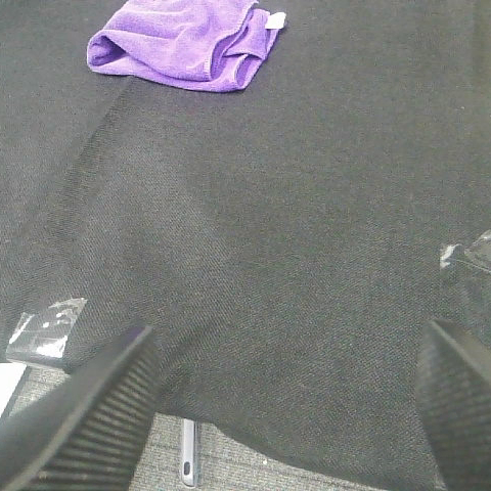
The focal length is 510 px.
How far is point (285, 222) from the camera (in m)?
0.39
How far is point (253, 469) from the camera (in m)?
0.86
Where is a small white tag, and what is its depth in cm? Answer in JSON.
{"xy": [276, 19], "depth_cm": 53.1}
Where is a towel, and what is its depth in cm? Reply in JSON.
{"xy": [194, 45], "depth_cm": 50.2}
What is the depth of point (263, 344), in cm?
34.0
